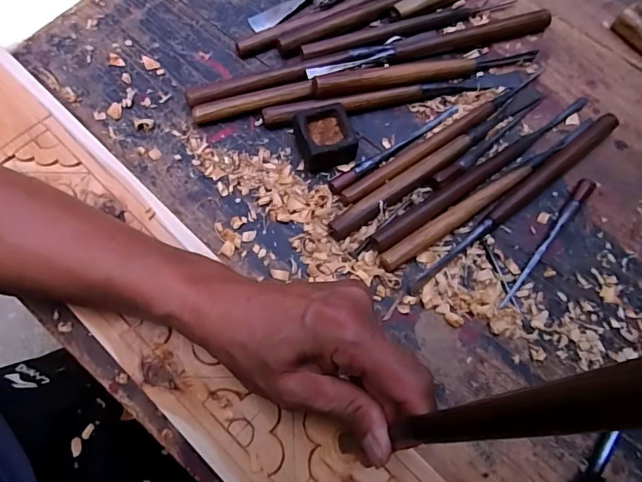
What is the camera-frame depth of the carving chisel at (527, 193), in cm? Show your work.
Opposite edges: (409, 289), (616, 117)
Actual span across the line of sight ≈ 23.0 cm
Span in the image = √((616 − 409)² + (289 − 117)²) = 269 px
Focal length ≈ 440 px
Distance from the camera = focal length × actual span / span in the image = 440 × 23.0 / 269 = 37.6 cm
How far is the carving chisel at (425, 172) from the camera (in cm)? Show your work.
Opposite edges: (331, 234), (494, 120)
Actual span across the line of sight ≈ 17.5 cm
Span in the image = √((494 − 331)² + (234 − 120)²) = 199 px
Distance from the camera = focal length × actual span / span in the image = 440 × 17.5 / 199 = 38.7 cm
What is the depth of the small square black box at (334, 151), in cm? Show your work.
Opposite edges: (312, 108), (333, 167)
Actual span across the line of sight ≈ 5.5 cm
Span in the image = √((333 − 312)² + (167 − 108)²) = 63 px
Distance from the camera = focal length × actual span / span in the image = 440 × 5.5 / 63 = 38.4 cm
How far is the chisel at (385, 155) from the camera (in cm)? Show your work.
Opposite edges: (330, 190), (456, 106)
Actual span across the line of sight ≈ 13.5 cm
Span in the image = √((456 − 330)² + (190 − 106)²) = 151 px
Distance from the camera = focal length × actual span / span in the image = 440 × 13.5 / 151 = 39.3 cm
